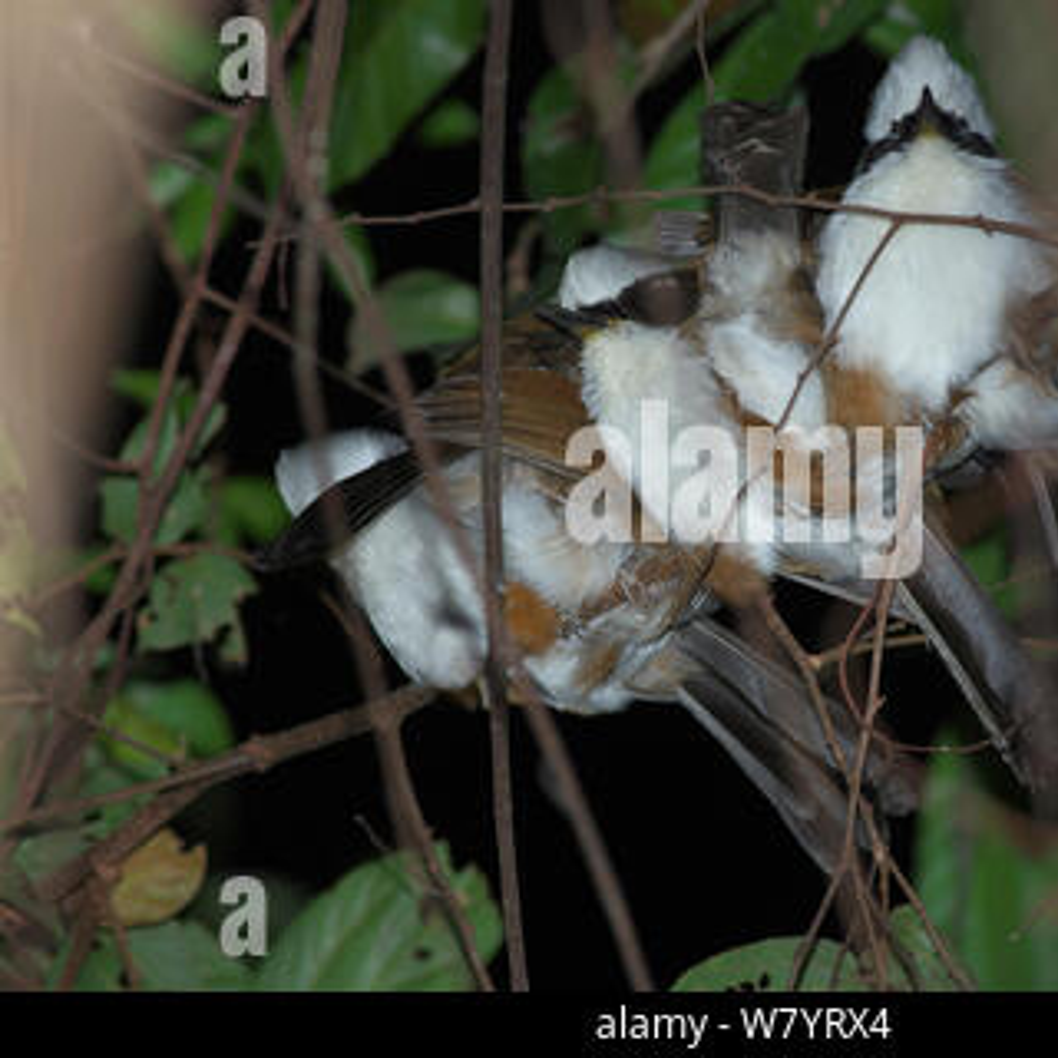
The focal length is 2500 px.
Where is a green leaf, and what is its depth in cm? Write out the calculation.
Pixel: (821, 963)
Endpoints: (672, 986), (937, 957)
Size in pixels = sqrt((937 - 672)**2 + (986 - 957)**2) = 267 px
True size ~ 9.9 cm
Depth = focal length * true size / size in pixels = 2500 * 9.9 / 267 = 92.7 cm
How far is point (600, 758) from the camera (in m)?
1.355
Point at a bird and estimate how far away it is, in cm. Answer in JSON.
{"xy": [1003, 395], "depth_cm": 96.7}
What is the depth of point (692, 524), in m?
0.948
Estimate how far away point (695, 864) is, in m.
1.328
